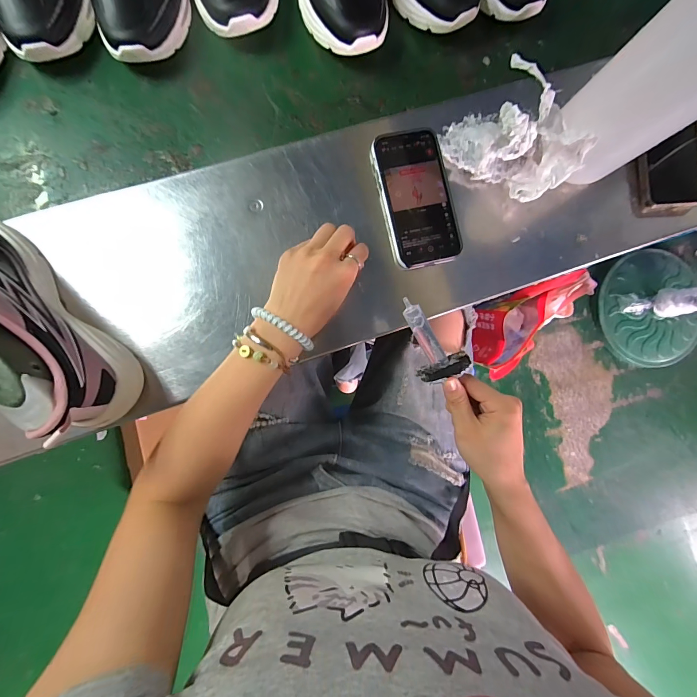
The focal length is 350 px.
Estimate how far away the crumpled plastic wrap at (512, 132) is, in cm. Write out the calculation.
Edge pixels: (538, 68), (446, 167)
True size across the view ≈ 14.2 cm
Apparent size = sqrt((538 - 446)^2 + (167 - 68)^2) = 135 px
Depth = focal length * true size / apparent size = 350 * 14.2 / 135 = 36.8 cm
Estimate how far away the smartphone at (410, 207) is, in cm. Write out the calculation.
Edge pixels: (399, 132), (430, 265)
True size across the view ≈ 15.4 cm
Apparent size = sqrt((430 - 399)^2 + (265 - 132)^2) = 137 px
Depth = focal length * true size / apparent size = 350 * 15.4 / 137 = 39.3 cm
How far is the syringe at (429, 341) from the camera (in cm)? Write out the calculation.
Edge pixels: (403, 299), (470, 366)
True size across the view ≈ 8.8 cm
Apparent size = sqrt((470 - 403)^2 + (366 - 299)^2) = 95 px
Depth = focal length * true size / apparent size = 350 * 8.8 / 95 = 32.4 cm
